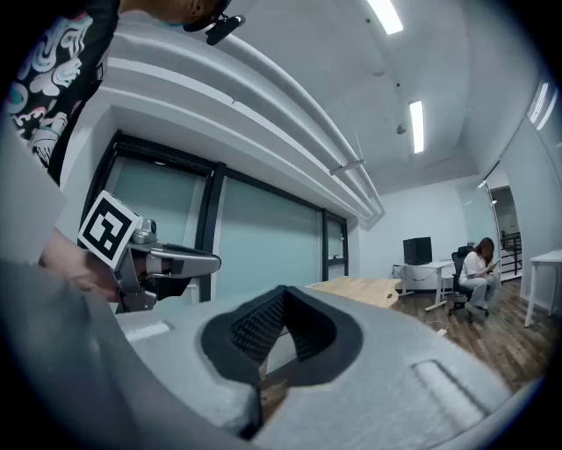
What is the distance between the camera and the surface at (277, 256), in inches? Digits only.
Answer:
59.0
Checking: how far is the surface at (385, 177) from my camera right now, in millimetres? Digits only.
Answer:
3169
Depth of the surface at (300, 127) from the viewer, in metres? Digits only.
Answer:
0.939
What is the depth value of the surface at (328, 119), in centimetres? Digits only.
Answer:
85.4
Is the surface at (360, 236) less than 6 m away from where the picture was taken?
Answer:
yes
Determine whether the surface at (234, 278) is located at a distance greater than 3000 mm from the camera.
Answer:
no
